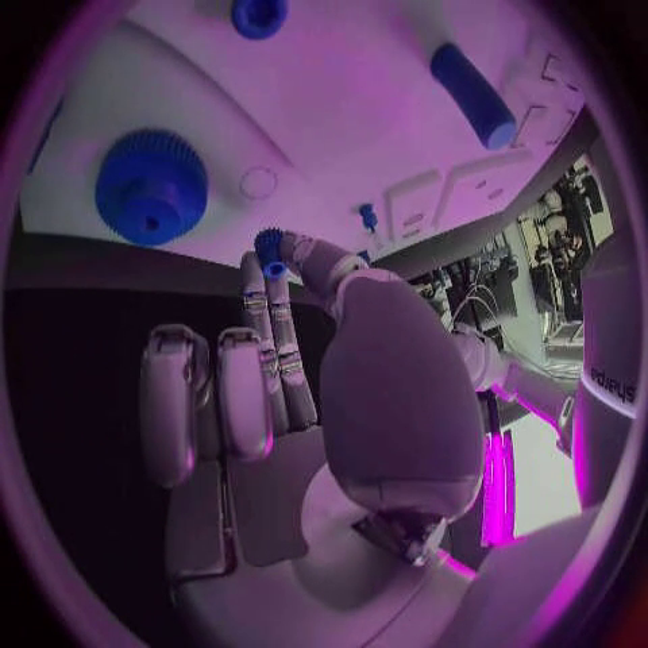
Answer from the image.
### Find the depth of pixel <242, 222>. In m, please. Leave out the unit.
0.125

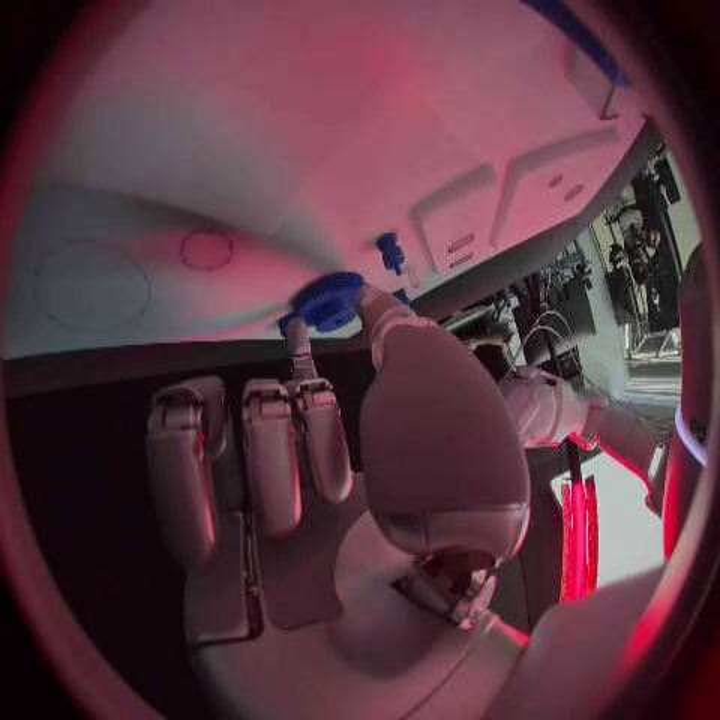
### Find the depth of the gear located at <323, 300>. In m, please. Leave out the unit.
0.143

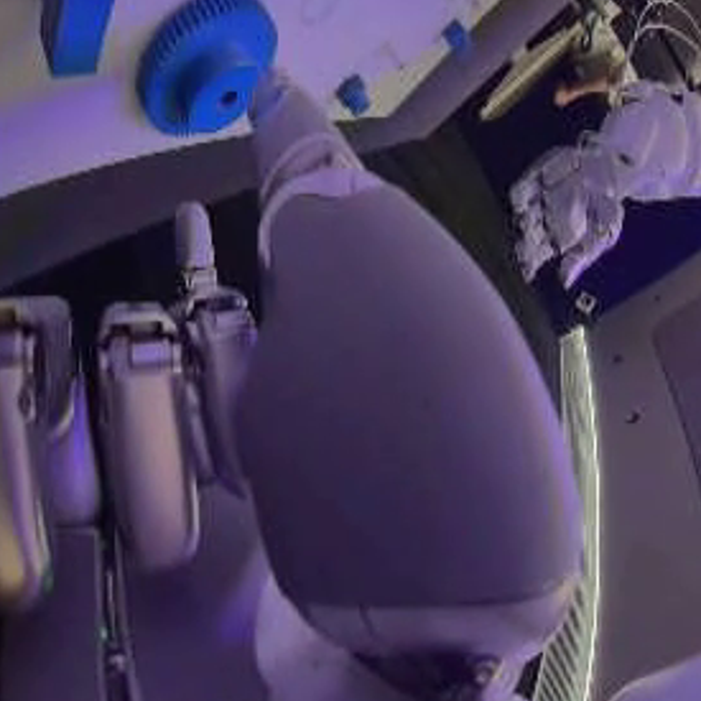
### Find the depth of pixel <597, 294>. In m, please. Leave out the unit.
2.544

